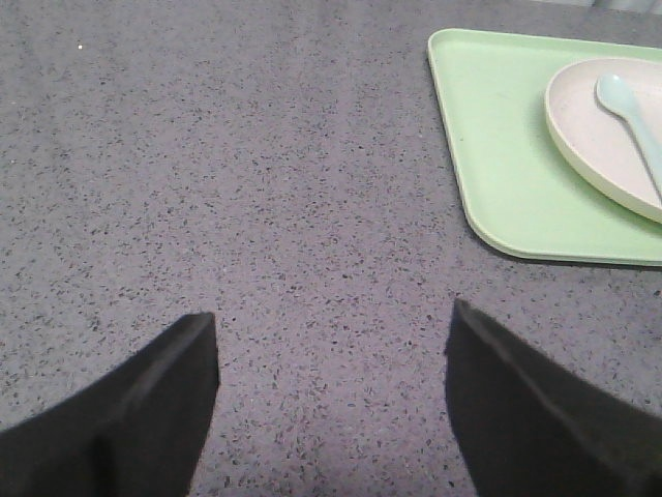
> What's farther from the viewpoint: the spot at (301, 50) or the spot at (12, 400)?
The spot at (301, 50)
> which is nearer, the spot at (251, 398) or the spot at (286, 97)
The spot at (251, 398)
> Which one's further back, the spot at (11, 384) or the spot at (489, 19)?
The spot at (489, 19)
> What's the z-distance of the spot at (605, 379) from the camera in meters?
About 0.271 m
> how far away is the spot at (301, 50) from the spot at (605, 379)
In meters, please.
About 0.341 m
